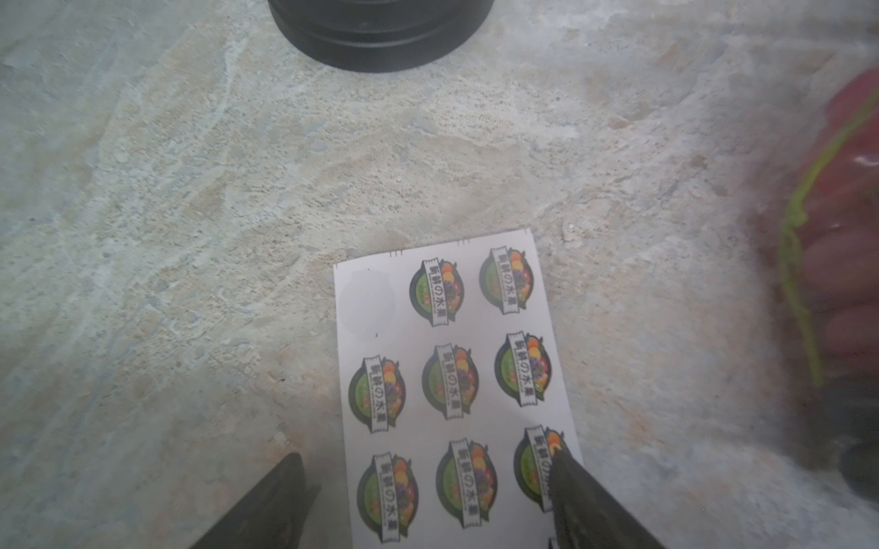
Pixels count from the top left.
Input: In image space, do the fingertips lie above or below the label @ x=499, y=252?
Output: Below
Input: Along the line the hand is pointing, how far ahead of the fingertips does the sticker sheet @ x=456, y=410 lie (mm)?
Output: 8 mm
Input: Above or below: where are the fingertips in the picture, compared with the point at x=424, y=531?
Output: Above
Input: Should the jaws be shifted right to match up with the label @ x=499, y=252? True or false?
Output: True
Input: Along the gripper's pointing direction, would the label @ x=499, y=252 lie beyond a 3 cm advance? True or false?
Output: True
